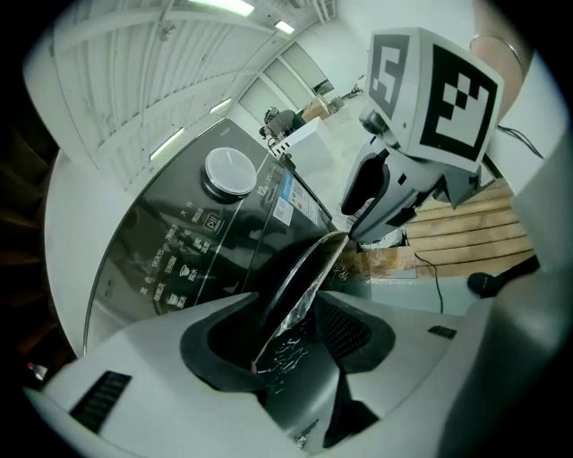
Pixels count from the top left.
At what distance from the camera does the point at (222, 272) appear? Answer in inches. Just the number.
5.1

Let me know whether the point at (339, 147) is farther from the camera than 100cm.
yes

